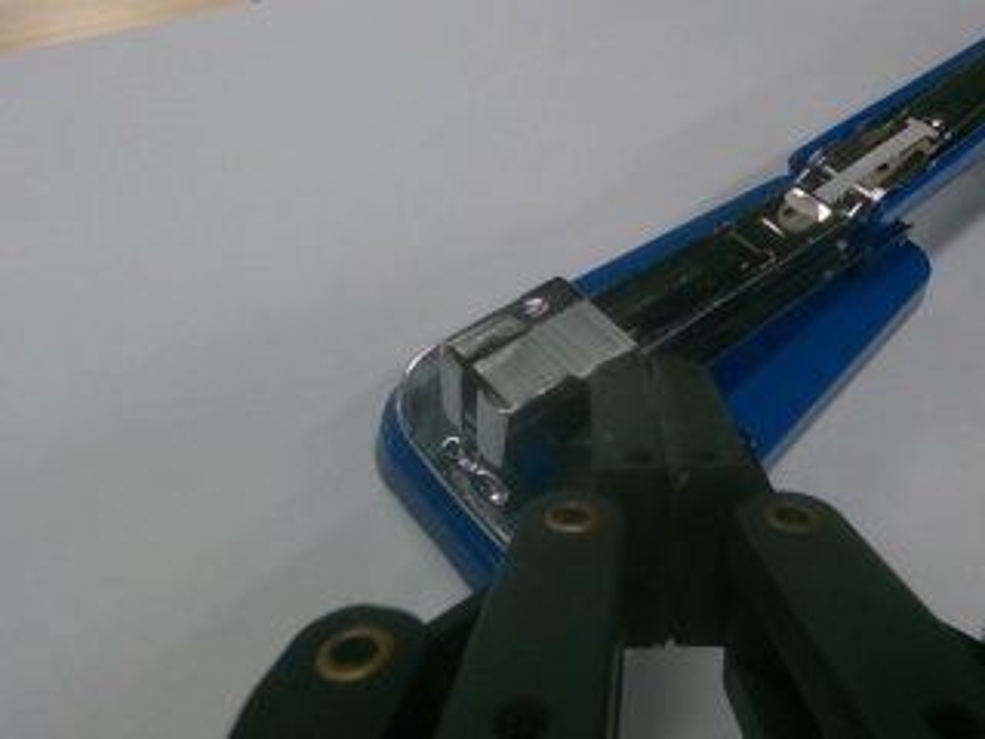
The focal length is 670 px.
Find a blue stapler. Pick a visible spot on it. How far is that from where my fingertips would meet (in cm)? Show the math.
Where the fingertips would meet: pixel (639, 408), depth ~ 11.2 cm
Blue stapler: pixel (777, 284), depth ~ 13.1 cm
Forward = object depth - fingertip depth = 13.1 - 11.2 = 1.9 cm
Right of the fingertips ~ 2.9 cm
Down from the fingertips ~ -2.3 cm
Straight-line distance = sqrt(forward**2 + right**2 + down**2) = sqrt(1.9**2 + 2.9**2 + (-2.3)**2) = 4.2 cm
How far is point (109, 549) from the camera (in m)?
0.110
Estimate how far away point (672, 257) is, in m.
0.123
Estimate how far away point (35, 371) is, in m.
0.129
